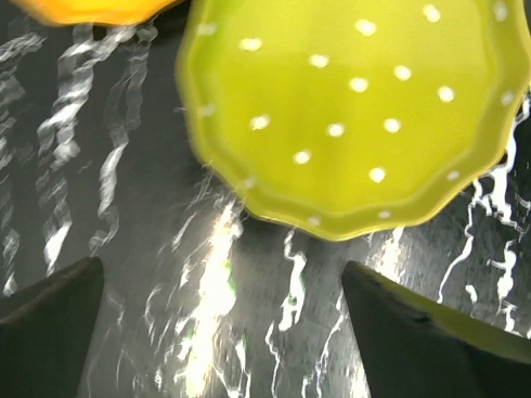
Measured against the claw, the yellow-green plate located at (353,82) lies right.
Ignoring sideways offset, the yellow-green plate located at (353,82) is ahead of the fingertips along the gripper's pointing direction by 147 mm.
